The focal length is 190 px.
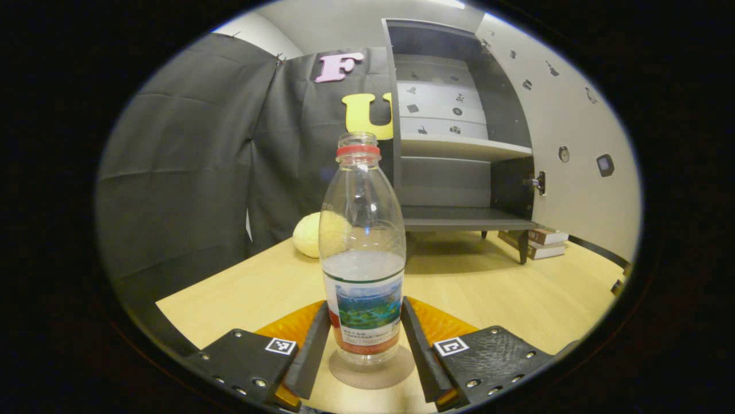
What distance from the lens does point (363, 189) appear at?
0.367ft

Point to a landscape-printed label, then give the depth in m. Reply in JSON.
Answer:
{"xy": [368, 308], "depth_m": 0.101}

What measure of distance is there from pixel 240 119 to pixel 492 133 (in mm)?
1225

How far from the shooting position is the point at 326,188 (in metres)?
0.87

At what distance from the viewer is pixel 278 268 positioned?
429 mm

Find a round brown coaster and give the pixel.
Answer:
(370, 371)

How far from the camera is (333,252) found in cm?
10.7

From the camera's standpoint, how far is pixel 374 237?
0.11 meters

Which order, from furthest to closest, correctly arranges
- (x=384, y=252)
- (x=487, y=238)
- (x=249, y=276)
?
(x=487, y=238)
(x=249, y=276)
(x=384, y=252)

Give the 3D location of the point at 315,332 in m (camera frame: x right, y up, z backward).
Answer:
(-0.033, -0.091, -0.089)

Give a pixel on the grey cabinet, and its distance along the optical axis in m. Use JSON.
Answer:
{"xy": [453, 149], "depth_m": 0.423}

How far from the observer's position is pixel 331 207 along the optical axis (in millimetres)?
114

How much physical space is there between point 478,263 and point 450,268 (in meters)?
0.10

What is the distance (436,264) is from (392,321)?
1.275 feet

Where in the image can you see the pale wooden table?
(517, 293)

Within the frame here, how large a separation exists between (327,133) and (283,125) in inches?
10.91

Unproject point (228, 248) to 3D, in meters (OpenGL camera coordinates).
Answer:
(-0.700, -0.225, -0.706)

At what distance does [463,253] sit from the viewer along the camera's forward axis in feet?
1.64

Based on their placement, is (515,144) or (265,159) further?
(265,159)

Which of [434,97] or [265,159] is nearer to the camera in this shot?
[434,97]

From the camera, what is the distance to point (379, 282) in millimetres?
102
